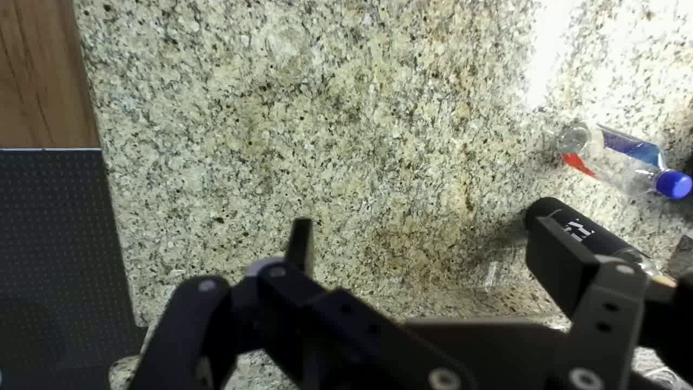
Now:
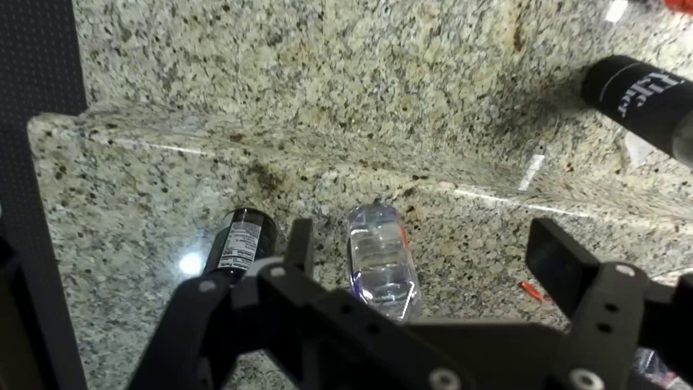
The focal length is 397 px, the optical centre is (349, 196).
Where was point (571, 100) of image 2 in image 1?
[519, 233]
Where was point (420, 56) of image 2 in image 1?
[399, 230]
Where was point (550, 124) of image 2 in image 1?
[508, 252]
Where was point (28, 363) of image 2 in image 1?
out of view
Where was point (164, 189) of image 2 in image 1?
out of view
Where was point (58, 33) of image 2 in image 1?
[48, 203]
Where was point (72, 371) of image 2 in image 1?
out of view
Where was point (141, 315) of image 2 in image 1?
out of view
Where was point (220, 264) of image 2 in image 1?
out of view
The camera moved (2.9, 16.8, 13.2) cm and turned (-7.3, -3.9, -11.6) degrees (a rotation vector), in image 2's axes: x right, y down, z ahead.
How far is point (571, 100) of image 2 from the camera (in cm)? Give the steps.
In image 1: (519, 233)
Lens distortion: small
Corrected for the turn = (519, 233) rotated by (7.3, 3.9, 11.6) degrees = (544, 220)
Parallax in y = 220 - 100 = 120 px
Pixels from centre = 220 - 196 = 24 px
Depth = (focal length × move down - pixels from centre × move ahead) / parallax = (397 × 16.8 - 24 × 13.2) / 120 = (6669.6 - 316.8) / 120 = 6352.8 / 120 = 52.9 cm
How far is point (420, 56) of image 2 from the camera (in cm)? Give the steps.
In image 1: (399, 230)
Lens distortion: small
Corrected for the turn = (399, 230) rotated by (7.3, 3.9, 11.6) degrees = (423, 192)
Parallax in y = 192 - 56 = 136 px
Pixels from centre = 192 - 196 = -4 px
Depth = (focal length × move down - pixels from centre × move ahead) / parallax = (397 × 16.8 - (-4) × 13.2) / 136 = (6669.6 - (-52.8)) / 136 = 6722.4 / 136 = 49.4 cm
